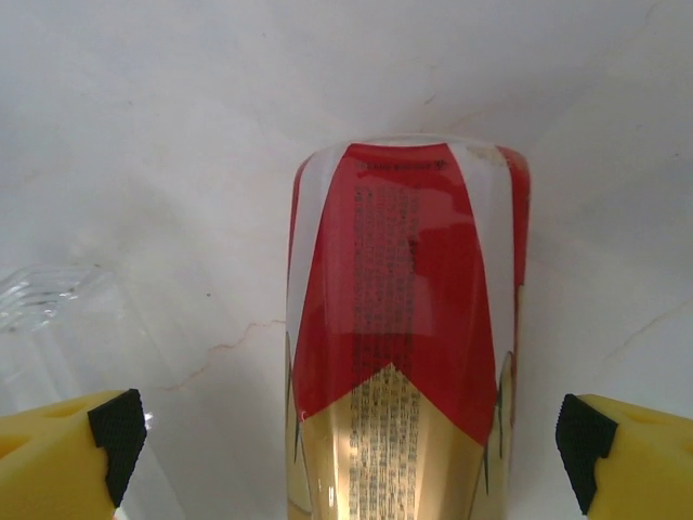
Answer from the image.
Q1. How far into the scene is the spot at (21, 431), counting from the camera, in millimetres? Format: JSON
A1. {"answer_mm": 71}

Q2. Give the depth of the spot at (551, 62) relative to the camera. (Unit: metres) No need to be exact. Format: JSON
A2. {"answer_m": 0.16}

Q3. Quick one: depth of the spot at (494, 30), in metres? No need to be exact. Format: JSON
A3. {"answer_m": 0.17}

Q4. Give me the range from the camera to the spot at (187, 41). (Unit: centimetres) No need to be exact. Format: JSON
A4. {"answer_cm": 19}

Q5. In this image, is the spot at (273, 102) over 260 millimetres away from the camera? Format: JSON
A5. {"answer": false}

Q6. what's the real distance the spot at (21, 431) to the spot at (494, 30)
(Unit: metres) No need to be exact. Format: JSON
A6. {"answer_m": 0.19}

